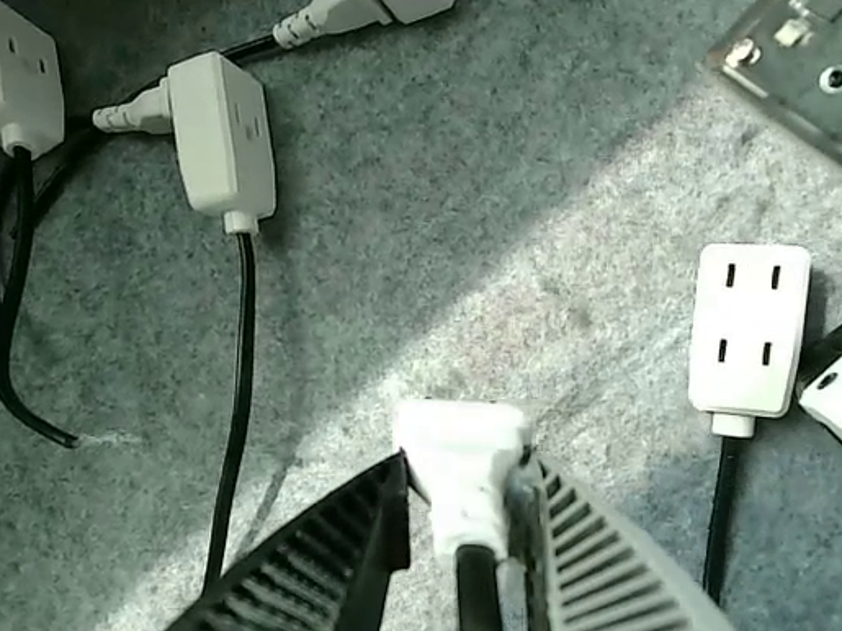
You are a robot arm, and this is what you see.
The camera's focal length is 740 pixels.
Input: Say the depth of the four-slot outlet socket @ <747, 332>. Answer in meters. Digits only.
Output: 0.22
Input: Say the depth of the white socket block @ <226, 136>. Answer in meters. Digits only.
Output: 0.23
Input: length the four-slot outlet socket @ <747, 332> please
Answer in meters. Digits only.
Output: 0.05
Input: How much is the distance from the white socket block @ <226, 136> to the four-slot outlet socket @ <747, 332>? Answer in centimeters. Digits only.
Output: 17
